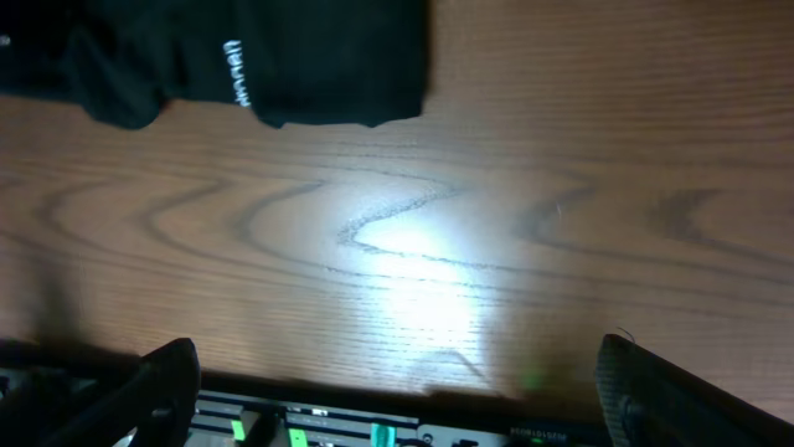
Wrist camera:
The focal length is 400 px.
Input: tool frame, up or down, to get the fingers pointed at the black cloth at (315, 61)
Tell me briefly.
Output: Move up.
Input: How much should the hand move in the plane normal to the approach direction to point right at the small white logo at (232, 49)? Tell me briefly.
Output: Go 0.116 metres to the left and 0.065 metres up.
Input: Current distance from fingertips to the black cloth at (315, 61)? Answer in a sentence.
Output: From the fingertips, the distance to the black cloth at (315, 61) comes to 0.234 metres.
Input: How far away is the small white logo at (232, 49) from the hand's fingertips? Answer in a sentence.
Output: The small white logo at (232, 49) is located 0.272 metres from the end effector's fingertips.
